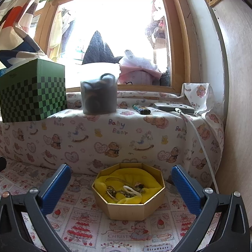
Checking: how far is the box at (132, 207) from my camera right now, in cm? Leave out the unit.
13.0
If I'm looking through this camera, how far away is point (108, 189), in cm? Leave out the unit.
17.9
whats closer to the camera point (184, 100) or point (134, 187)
point (134, 187)
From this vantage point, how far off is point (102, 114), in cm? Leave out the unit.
22.4
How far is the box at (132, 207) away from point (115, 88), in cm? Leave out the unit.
21.7
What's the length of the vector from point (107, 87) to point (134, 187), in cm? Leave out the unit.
19.7
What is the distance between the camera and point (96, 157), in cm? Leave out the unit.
24.1
